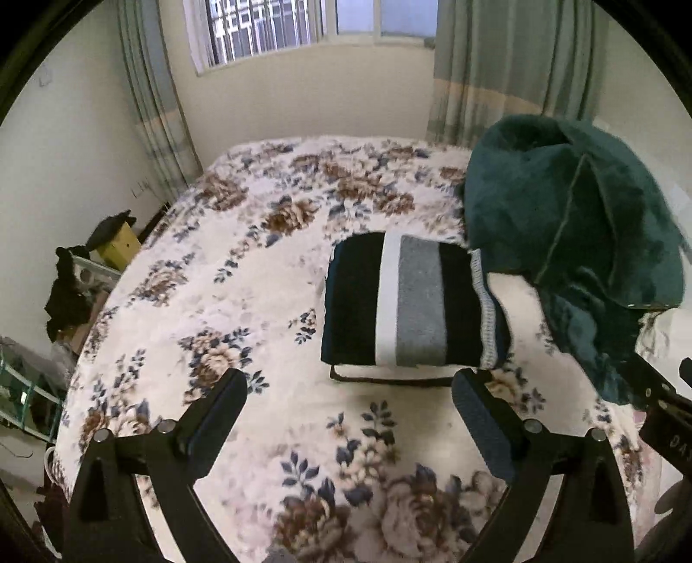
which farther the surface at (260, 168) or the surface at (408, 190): surface at (260, 168)
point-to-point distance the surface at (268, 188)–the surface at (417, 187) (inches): 18.6
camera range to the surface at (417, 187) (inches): 28.9
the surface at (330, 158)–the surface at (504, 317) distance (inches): 31.5
